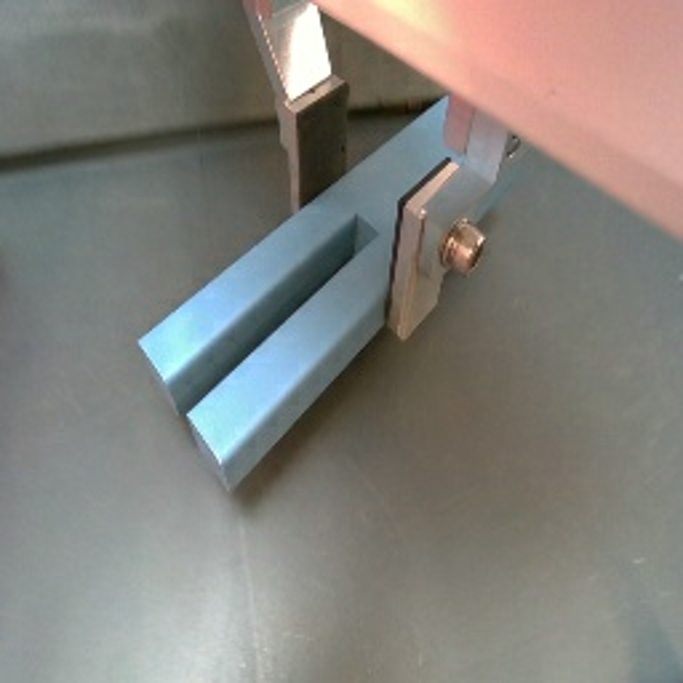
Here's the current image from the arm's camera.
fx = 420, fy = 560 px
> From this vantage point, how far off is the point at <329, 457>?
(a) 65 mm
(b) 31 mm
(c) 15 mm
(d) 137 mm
d
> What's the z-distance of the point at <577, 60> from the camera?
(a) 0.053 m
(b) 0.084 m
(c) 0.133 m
a
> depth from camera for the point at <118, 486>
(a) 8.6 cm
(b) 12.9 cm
b
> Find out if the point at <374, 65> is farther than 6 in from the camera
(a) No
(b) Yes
b
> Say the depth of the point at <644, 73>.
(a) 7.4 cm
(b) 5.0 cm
b
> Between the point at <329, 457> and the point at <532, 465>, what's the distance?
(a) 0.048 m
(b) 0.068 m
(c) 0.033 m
b
